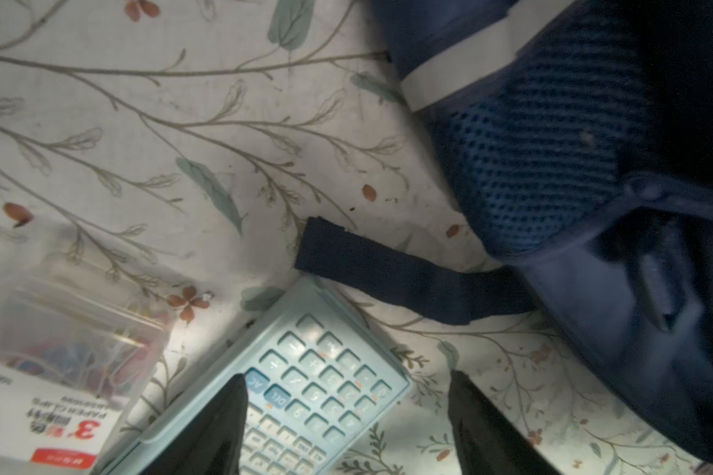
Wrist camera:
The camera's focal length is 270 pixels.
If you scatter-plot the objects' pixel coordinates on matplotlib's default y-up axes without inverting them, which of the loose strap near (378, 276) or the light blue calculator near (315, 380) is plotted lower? The loose strap.
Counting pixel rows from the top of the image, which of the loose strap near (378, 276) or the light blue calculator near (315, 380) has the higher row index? The light blue calculator.
